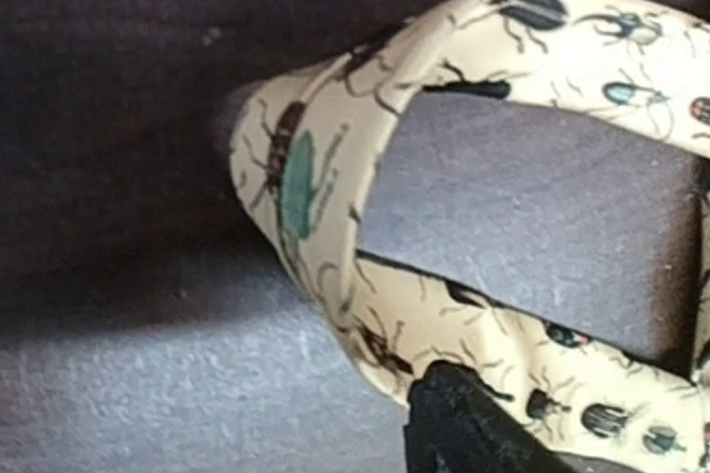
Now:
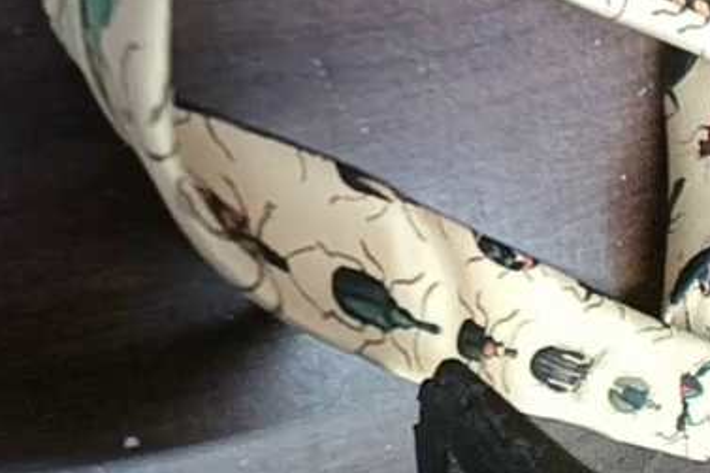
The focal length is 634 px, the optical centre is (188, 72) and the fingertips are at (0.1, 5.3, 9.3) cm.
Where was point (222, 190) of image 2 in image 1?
[370, 322]
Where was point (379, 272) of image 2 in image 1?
[472, 361]
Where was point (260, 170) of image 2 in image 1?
[394, 297]
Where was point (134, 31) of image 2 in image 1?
[331, 255]
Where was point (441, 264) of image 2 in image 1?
[517, 350]
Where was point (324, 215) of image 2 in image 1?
[436, 325]
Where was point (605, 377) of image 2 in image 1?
[640, 426]
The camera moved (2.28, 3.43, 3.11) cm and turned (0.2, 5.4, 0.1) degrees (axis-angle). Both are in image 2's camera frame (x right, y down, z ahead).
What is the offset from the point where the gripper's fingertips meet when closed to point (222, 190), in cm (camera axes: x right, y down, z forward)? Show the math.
In image 1: (370, 322)
Lens distortion: too large to triangulate
Estimated depth ≈ 10.1 cm
Right of the camera = (x − centre x) × depth / focal length = (222 − 188) × 10.1 / 634 = 0.5 cm
Down from the camera = (y − centre y) × depth / focal length = (190 − 72) × 10.1 / 634 = 1.9 cm
From the fingertips = (right, down, depth) − fingertips = (0.5, 1.9, 10.1) − (0.1, 5.3, 9.3) = (0.4, -3.4, 0.8) cm
Would closing now pinch that exact spot? no
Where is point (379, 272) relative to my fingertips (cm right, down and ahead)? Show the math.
In image 1: (472, 361)
Lens distortion: too large to triangulate
Estimated depth ≈ 10.8 cm
Right of the camera ≈ 3.5 cm
Down from the camera ≈ 3.6 cm
From the fingertips = (right, down, depth) − fingertips = (3.5, 3.6, 10.8) − (0.1, 5.3, 9.3) = (3.4, -1.7, 1.5) cm
Would closing now pinch that exact spot? no
